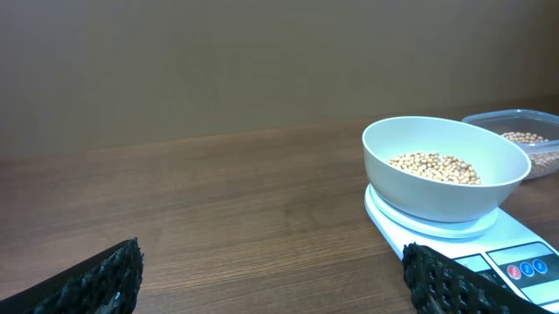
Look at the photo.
the white bowl at (438,201) distance (gripper tips)	9.0in.
fingertip-to-scale at (490,243) lateral offset	Right by 8.6in.
gripper approach distance the scale at (490,243)	5.9in.
